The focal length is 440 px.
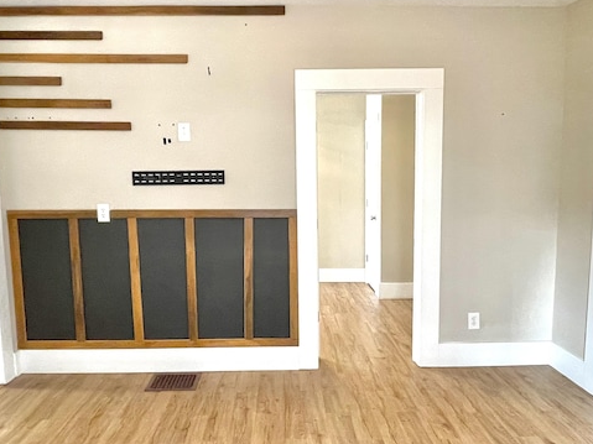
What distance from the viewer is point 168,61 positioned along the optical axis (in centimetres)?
290

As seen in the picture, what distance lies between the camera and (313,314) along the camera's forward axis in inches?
121

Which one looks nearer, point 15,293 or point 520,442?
point 520,442

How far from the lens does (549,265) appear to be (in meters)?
3.17

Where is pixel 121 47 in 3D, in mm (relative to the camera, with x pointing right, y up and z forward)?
(-1162, 1159, 2896)

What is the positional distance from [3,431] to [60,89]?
2122 millimetres

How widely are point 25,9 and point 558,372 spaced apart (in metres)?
4.36

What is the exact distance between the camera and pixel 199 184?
9.85 ft

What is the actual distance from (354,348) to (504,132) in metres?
1.96

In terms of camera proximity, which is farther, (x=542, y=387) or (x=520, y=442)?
(x=542, y=387)

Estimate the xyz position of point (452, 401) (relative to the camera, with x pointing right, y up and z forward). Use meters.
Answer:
(0.96, -1.11, 2.71)

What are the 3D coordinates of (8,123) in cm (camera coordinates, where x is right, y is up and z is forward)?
(-194, 66, 290)

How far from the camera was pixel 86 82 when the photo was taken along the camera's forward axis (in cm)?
291

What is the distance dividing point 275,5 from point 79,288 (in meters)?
2.35

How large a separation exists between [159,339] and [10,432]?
3.28 feet

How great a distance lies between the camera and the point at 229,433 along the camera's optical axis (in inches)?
92.4

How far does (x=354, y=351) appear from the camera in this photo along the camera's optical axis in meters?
3.47

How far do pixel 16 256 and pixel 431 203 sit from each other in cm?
291

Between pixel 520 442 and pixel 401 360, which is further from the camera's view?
pixel 401 360

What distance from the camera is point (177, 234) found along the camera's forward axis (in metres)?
3.03

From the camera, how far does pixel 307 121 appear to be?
295cm
